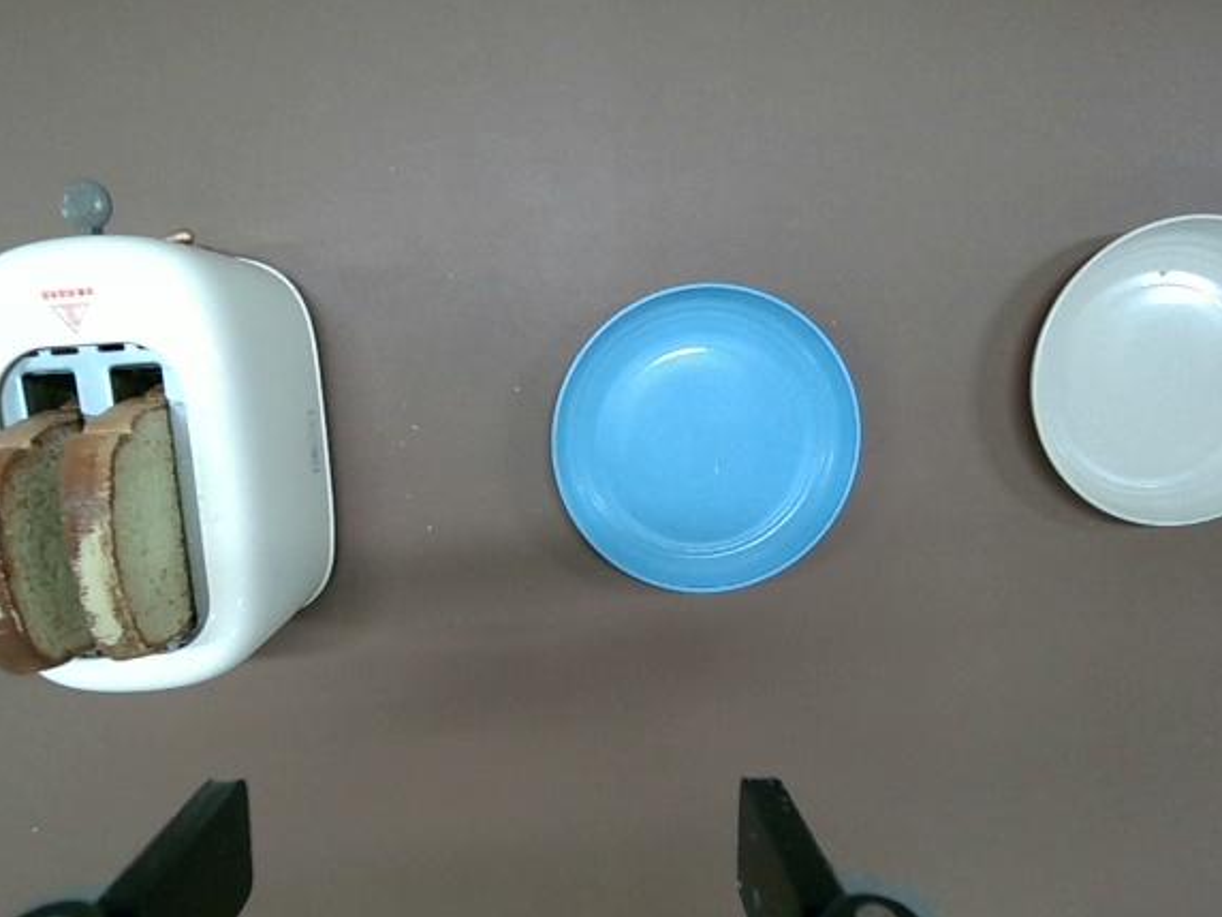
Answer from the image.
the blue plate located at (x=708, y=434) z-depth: 54.7 cm
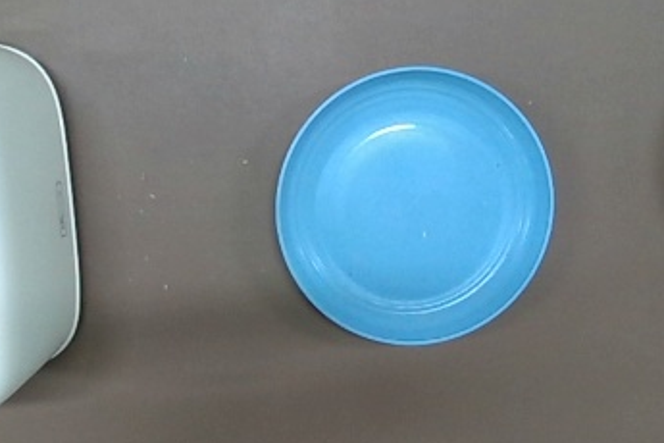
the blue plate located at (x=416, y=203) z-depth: 54.7 cm
